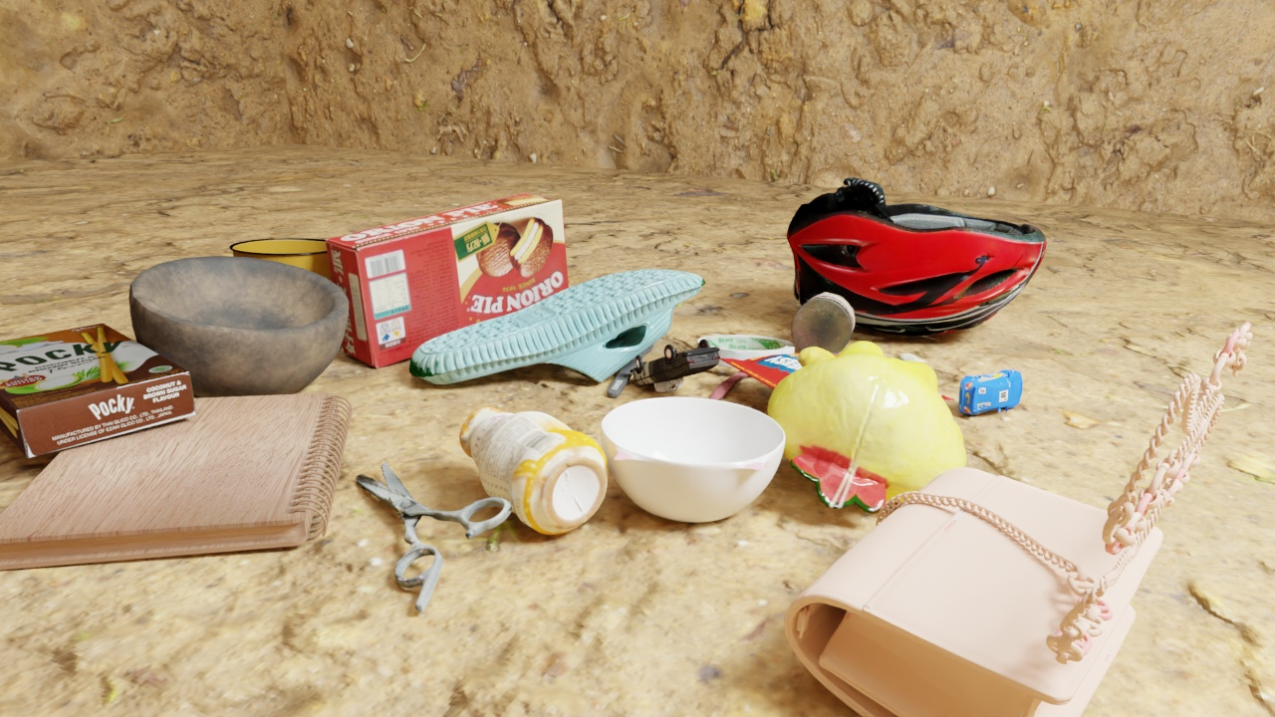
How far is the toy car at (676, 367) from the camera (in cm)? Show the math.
Opposite edges: (636, 385), (708, 344)
Physical size ≈ 7.0 cm
Size in the image = √((708 - 636)² + (385 - 344)²) = 83 px
Focal length ≈ 910 px
Distance = focal length · physical size / size in the image = 910 · 7.0 / 83 = 76.7 cm
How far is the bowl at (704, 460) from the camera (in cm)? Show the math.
Opposite edges: (601, 446), (784, 446)
Physical size ≈ 11.5 cm
Size in the image = 784 - 601 = 183 px
Distance = focal length · physical size / size in the image = 910 · 11.5 / 183 = 57.2 cm
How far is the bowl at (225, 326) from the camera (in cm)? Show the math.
Opposite edges: (132, 325), (346, 325)
Physical size ≈ 17.4 cm
Size in the image = 346 - 132 = 214 px
Distance = focal length · physical size / size in the image = 910 · 17.4 / 214 = 74.0 cm
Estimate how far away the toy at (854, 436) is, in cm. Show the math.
Opposite edges: (803, 349), (874, 512)
Physical size ≈ 12.2 cm
Size in the image = √((874 - 803)² + (512 - 349)²) = 178 px
Distance = focal length · physical size / size in the image = 910 · 12.2 / 178 = 62.4 cm
